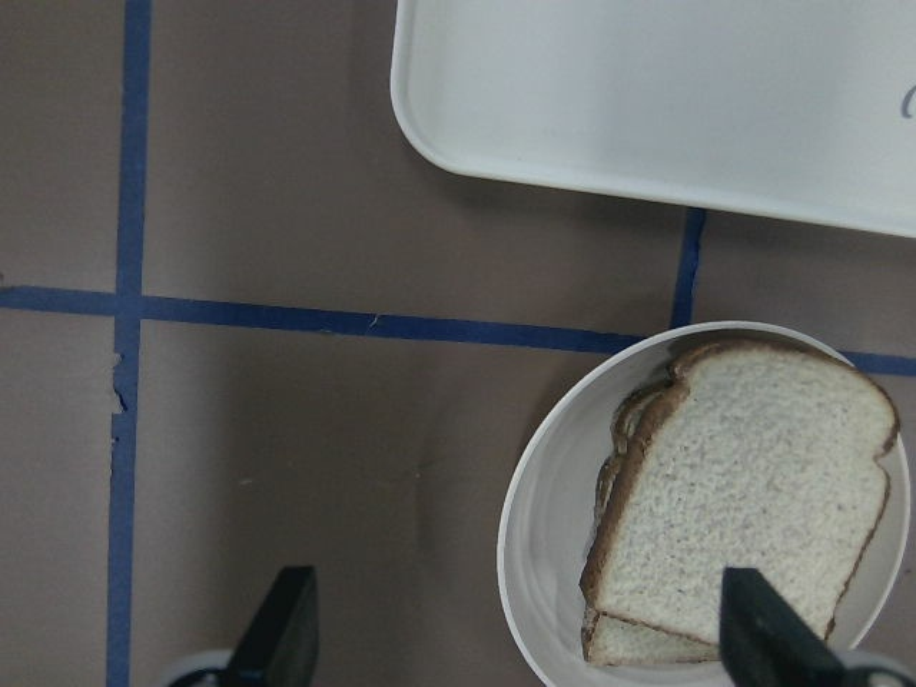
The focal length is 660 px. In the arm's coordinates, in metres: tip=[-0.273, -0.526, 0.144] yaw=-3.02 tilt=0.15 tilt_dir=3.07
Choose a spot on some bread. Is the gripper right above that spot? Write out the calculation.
Bread: at (752, 471)
Going straight down, the gripper lands at: (444, 430)
Offset right in the image: about 0.126 m
Offset up in the image: about -0.015 m
Image right, in the arm's axes = (cos(yaw), sin(yaw)) = (cos(-3.02), sin(-3.02)) = (-0.993, -0.121)
Image up, in the arm's axes = (-sin(yaw), cos(yaw)) = (0.121, -0.993)
Move = offset right * image right + offset up * image up = 0.126 * (-0.993, -0.121) + (-0.015) * (0.121, -0.993) = (-0.127, 0.000) m
Target = tip + move = (-0.273, -0.526) + (-0.127, 0.000) = (-0.400, -0.526) m
Length of the move = sqrt((-0.127)^2 + 0.000^2) = 0.127 m
Lined up (within 0.02 m)? 0.127 >= 0.02, so no
